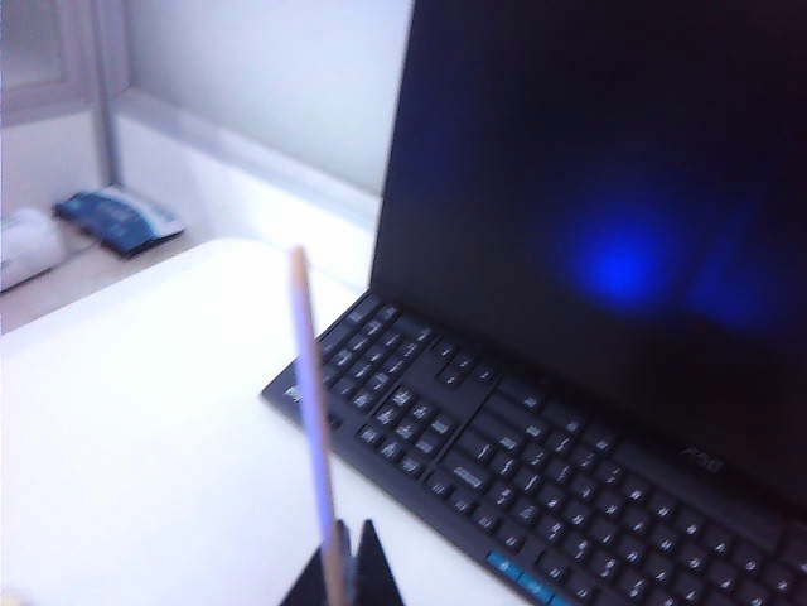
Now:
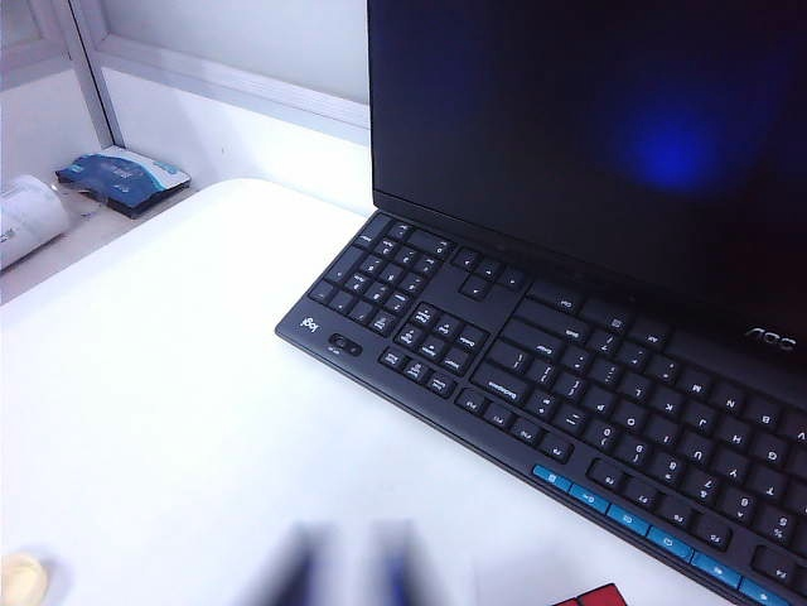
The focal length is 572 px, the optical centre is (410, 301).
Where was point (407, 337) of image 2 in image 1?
[384, 417]
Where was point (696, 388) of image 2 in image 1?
[635, 494]
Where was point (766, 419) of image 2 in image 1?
[692, 529]
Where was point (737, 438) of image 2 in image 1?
[666, 544]
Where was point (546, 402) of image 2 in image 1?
[504, 493]
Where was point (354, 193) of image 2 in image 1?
[346, 267]
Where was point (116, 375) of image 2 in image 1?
[104, 423]
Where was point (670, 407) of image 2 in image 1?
[611, 509]
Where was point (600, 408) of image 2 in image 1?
[551, 505]
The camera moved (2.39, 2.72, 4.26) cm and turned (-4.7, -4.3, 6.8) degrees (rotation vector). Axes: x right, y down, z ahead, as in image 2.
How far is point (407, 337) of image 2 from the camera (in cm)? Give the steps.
In image 1: (384, 417)
Lens distortion: small
Without the rotation = (384, 417) rotated by (4.7, 4.3, -6.8) degrees = (438, 369)
Parallax in y = 369 − 337 = 32 px
Pixels from centre = 369 − 301 = 68 px
Depth = (focal length × move down − pixels from centre × move ahead) ÷ parallax = (572 × 2.72 − 68 × 4.26) ÷ 32 = (1555.84 − 289.68) ÷ 32 = 1266.16 ÷ 32 = 39.6 cm
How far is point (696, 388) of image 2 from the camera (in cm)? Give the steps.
In image 1: (635, 494)
Lens distortion: small
Without the rotation = (635, 494) rotated by (4.7, 4.3, -6.8) degrees = (699, 418)
Parallax in y = 418 − 388 = 30 px
Pixels from centre = 418 − 301 = 117 px
Depth = (focal length × move down − pixels from centre × move ahead) ÷ parallax = (572 × 2.72 − 117 × 4.26) ÷ 30 = (1555.84 − 498.42) ÷ 30 = 1057.42 ÷ 30 = 35.2 cm
